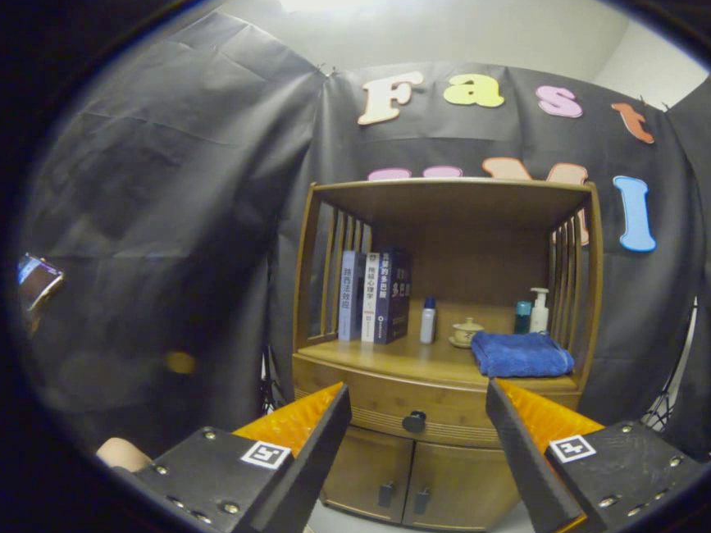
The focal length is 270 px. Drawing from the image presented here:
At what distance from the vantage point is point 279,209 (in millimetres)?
887

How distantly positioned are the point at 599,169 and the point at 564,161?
0.139 metres

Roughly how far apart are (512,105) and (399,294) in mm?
915

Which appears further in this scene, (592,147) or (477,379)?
(592,147)

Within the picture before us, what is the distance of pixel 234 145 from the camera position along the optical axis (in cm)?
69.3

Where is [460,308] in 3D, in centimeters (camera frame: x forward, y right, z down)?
(70.3, 29.1, 13.5)

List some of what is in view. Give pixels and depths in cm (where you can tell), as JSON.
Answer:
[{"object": "lidded cup", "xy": [465, 331], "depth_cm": 57.7}, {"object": "drawer knob", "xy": [414, 421], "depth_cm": 34.0}, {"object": "light-looking cabinet", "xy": [421, 487]}]

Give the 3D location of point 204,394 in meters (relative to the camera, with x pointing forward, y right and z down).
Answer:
(0.628, -0.489, 0.414)

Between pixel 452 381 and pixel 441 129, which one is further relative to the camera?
pixel 441 129

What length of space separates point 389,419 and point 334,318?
323 mm

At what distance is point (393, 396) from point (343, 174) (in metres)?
0.841

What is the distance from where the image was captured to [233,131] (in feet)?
2.230

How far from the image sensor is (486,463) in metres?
0.302

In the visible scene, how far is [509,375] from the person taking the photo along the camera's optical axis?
35.4cm

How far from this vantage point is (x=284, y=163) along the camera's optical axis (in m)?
0.866

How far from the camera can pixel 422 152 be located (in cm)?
83.8

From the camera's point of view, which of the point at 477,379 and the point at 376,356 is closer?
the point at 477,379

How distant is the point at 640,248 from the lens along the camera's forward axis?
0.483 metres
